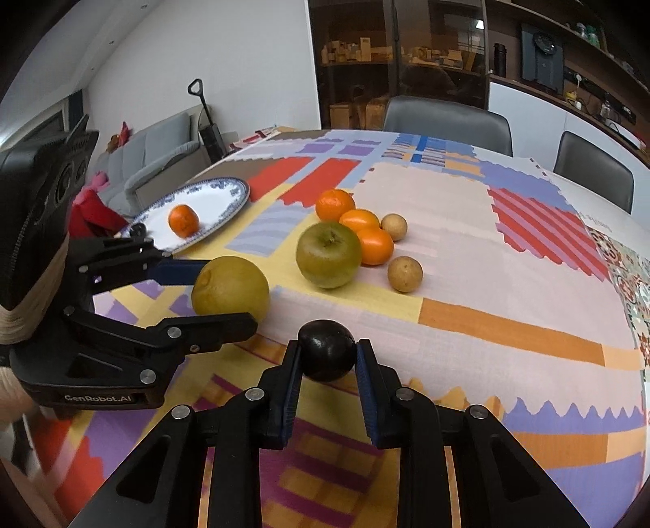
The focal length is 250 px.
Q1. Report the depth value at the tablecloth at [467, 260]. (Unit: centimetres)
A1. Approximately 20.6 centimetres

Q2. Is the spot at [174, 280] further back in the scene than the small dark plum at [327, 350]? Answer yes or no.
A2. Yes

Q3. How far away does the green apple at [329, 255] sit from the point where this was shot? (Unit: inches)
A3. Approximately 6.5 inches

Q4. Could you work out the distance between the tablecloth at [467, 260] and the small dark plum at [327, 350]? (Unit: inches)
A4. Approximately 6.7 inches

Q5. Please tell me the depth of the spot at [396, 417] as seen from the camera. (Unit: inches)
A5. Approximately 2.7 inches

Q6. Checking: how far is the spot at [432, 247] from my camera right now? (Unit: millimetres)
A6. Approximately 222 millimetres

